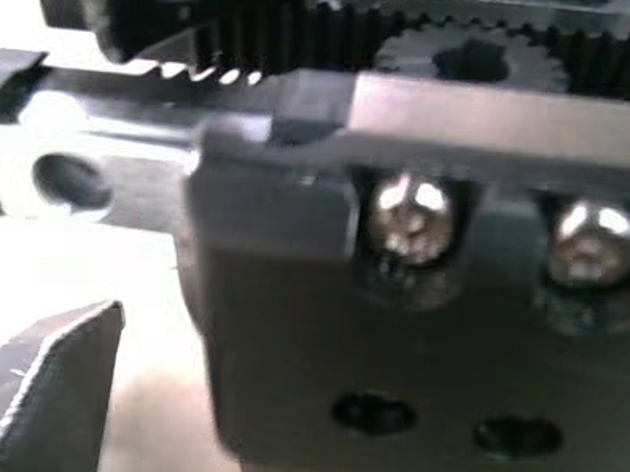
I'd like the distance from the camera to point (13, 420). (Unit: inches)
About 2.6 in.
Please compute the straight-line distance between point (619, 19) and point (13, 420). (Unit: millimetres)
Looks like 77 mm.
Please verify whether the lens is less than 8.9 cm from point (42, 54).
Yes.
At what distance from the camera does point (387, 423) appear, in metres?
Maybe 0.050 m.
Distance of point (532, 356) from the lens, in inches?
I'd say 2.1 in.
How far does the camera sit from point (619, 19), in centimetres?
Close to 6.8 cm.
